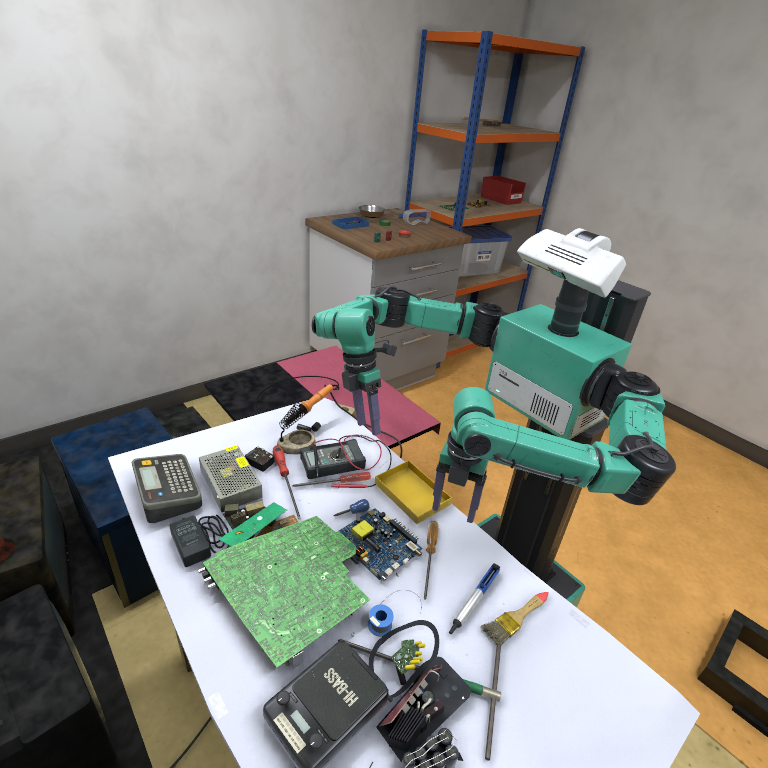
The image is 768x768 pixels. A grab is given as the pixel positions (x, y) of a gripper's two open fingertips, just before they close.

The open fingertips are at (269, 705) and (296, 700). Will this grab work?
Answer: Yes

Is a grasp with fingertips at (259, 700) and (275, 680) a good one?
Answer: No

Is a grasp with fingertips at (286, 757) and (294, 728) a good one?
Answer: No

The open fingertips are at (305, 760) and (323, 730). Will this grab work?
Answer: Yes

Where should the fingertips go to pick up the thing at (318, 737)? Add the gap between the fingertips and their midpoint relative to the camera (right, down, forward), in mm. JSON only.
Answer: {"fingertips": [[302, 746], [329, 744]], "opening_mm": 40, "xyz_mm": [-99, 526, 737]}

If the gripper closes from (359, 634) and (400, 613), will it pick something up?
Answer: Yes

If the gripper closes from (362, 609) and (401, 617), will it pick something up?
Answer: No

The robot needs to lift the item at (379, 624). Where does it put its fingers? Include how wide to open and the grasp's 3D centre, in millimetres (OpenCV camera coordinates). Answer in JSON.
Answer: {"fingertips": [[363, 620], [397, 625]], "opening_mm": 63, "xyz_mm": [-7, 445, 943]}

